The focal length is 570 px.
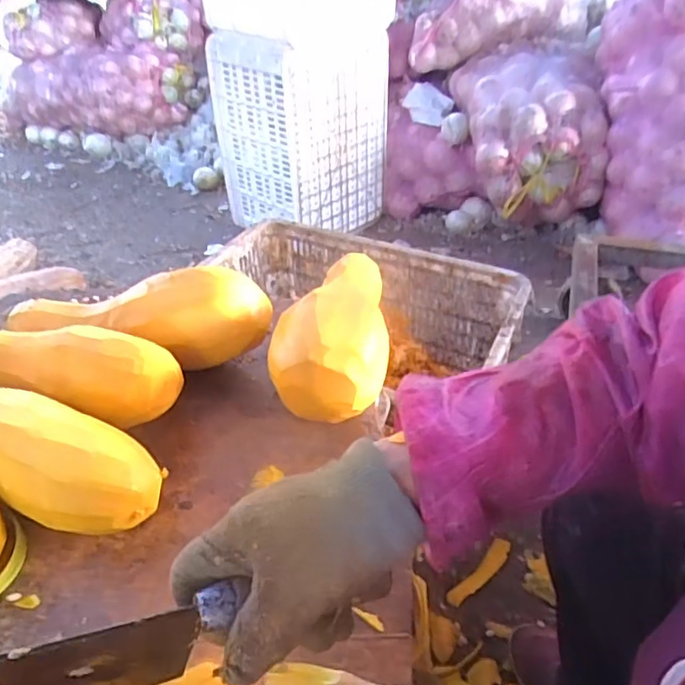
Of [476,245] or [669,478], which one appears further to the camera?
[476,245]

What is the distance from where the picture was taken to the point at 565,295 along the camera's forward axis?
1211 millimetres

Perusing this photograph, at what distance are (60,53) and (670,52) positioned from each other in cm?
205.8

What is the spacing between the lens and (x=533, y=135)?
1.34m

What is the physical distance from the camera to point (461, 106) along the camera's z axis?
1583 millimetres

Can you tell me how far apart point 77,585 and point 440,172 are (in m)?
1.38

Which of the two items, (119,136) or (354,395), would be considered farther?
(119,136)

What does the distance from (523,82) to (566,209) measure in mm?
338

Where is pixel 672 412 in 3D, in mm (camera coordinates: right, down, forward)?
(165, 35, 285)

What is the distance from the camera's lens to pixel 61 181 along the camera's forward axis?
1.96m

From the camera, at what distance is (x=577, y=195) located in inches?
56.45

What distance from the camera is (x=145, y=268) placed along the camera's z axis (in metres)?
1.46

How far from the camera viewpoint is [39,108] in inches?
84.65

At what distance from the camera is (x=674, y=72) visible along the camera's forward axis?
1.24 metres

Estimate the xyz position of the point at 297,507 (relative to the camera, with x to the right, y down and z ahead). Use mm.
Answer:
(-21, 78, 269)

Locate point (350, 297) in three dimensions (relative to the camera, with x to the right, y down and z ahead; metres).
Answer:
(0.009, -0.050, 0.632)

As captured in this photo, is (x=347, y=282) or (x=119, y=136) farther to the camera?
(x=119, y=136)

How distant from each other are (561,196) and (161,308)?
3.741ft

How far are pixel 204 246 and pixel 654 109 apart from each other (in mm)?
1126

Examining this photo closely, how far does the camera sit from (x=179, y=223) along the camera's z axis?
5.570ft

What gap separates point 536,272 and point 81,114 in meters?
1.70

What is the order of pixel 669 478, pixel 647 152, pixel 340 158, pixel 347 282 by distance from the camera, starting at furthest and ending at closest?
pixel 340 158 > pixel 647 152 > pixel 347 282 > pixel 669 478

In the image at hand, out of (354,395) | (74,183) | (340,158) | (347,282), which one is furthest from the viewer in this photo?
(74,183)
